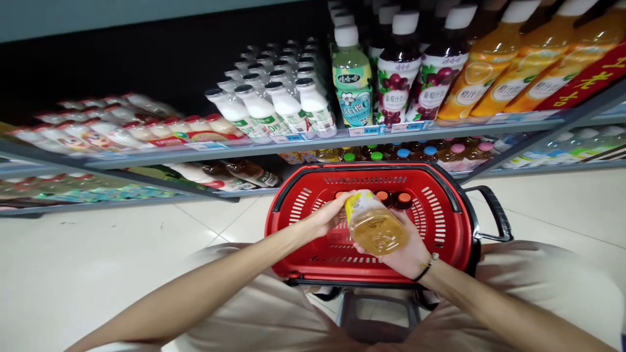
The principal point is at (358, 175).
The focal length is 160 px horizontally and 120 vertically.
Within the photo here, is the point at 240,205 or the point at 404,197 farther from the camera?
the point at 240,205

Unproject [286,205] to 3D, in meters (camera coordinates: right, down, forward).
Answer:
(-0.207, 0.116, 0.447)

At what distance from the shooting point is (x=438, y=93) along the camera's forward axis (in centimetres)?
27.0

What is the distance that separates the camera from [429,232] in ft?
1.62

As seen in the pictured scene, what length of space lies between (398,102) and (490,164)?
55.5 cm

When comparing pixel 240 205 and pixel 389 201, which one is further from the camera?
pixel 240 205

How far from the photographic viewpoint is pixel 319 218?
0.28m

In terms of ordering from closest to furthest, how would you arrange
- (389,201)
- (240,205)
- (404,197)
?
(404,197) < (389,201) < (240,205)

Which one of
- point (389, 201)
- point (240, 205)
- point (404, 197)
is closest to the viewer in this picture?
point (404, 197)

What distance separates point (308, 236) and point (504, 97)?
485mm

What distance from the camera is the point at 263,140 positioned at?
0.36 m

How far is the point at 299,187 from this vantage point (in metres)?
0.49

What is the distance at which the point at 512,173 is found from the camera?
2.180 feet

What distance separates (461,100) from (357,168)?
316 mm

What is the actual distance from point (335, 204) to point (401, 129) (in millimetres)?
257

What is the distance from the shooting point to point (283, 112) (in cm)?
28.8

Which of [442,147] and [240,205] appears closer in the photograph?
[442,147]

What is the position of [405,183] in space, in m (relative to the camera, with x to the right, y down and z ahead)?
(0.166, 0.044, 0.554)

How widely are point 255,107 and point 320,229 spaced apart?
0.31m

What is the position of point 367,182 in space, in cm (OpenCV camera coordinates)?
(3.1, 3.6, 55.2)

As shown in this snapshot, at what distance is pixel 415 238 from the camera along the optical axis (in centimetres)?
24.2

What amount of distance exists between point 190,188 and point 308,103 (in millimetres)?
799

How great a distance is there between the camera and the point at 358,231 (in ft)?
0.73
